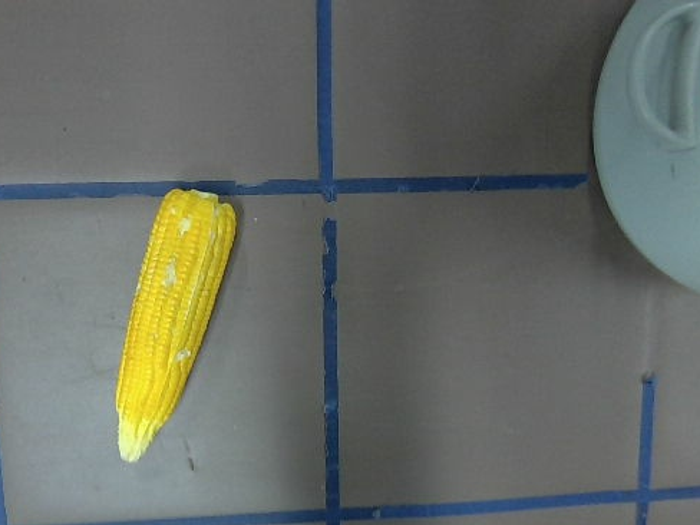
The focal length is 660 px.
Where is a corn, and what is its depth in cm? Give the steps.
Position in the image: (191, 237)
Edges: (128, 461), (204, 194)
Size in the image = sqrt((204 - 128)^2 + (461 - 194)^2) = 278 px
True size ≈ 17.8 cm
Depth = focal length * true size / size in the image = 660 * 17.8 / 278 = 42.3 cm
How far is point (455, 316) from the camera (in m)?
0.458
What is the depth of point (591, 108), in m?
0.442
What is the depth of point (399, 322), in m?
0.456
